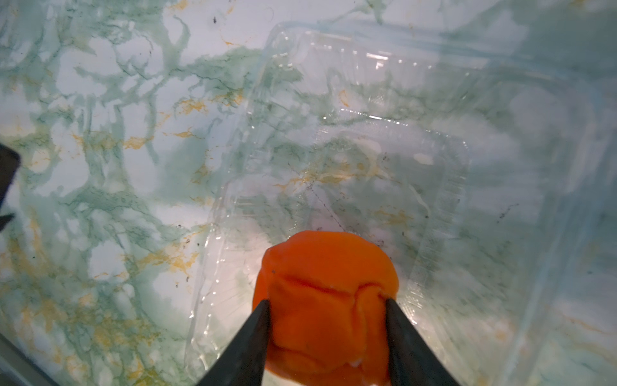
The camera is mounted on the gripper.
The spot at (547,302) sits 4.7in from the camera.
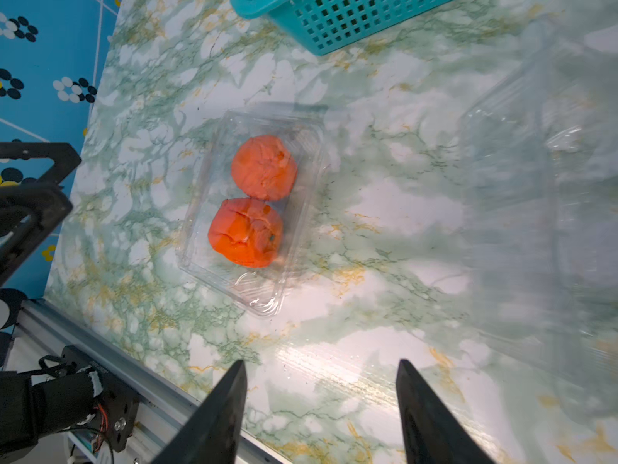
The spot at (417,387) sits 3.1in from the camera.
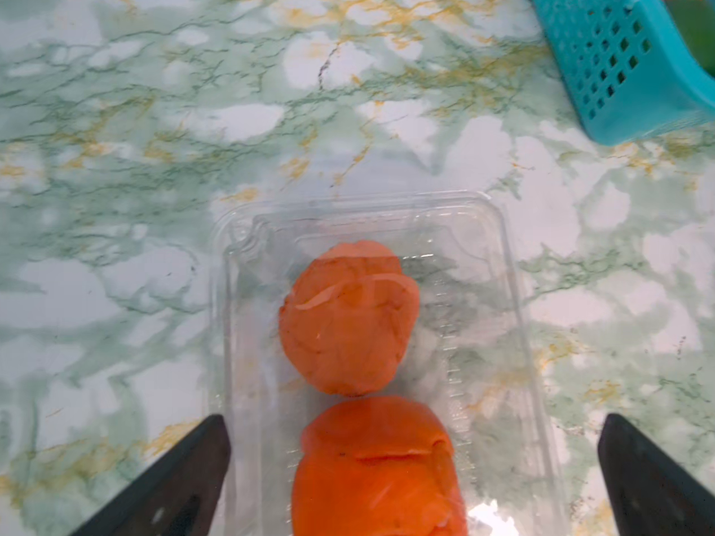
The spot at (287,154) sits 9.4in from the camera.
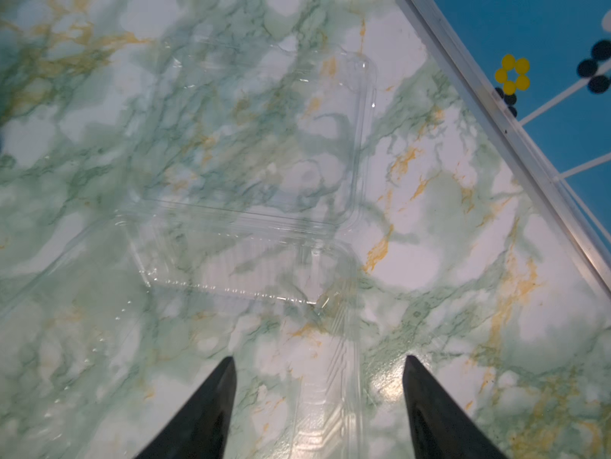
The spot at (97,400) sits 7.6in from the camera.
